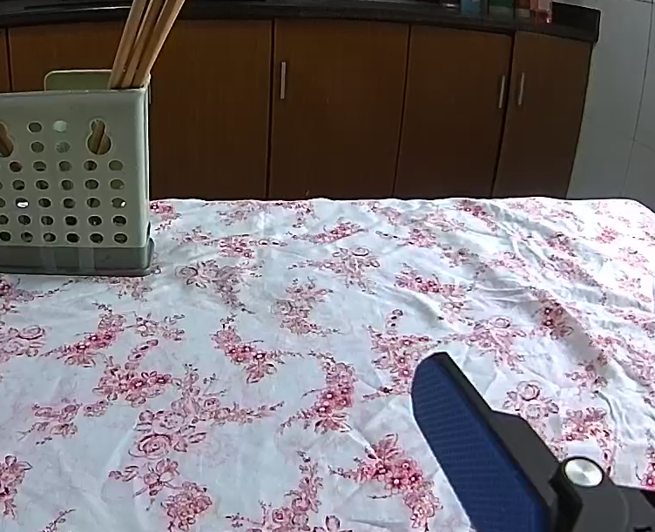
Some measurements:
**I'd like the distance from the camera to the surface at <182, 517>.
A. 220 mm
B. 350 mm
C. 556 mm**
A. 220 mm

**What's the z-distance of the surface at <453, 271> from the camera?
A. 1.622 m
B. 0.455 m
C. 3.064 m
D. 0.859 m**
B. 0.455 m

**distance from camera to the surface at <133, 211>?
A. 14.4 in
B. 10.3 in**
A. 14.4 in

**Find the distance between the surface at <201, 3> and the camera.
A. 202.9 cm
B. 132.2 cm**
B. 132.2 cm

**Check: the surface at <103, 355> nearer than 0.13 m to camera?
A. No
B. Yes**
A. No

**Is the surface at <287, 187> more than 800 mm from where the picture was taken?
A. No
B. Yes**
B. Yes

